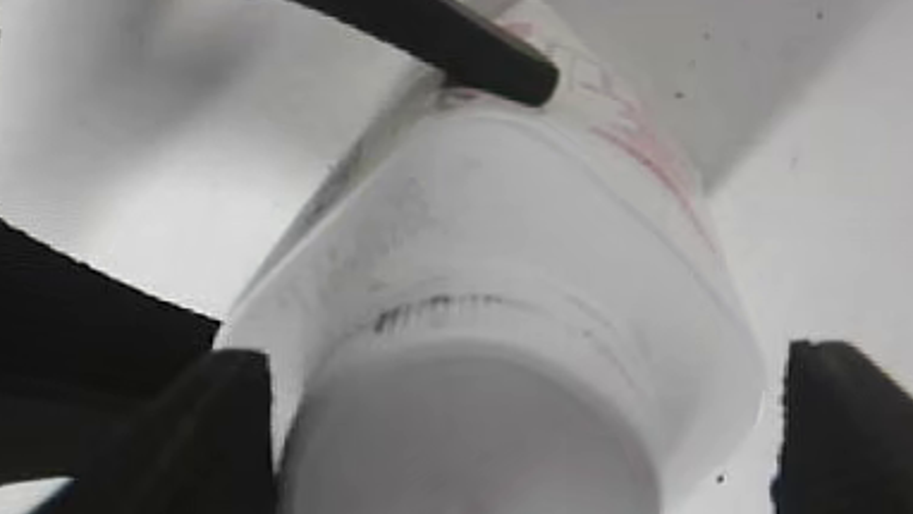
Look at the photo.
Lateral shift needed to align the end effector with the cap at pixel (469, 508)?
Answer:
left: 0.6 cm
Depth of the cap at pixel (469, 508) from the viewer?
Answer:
11.2 cm
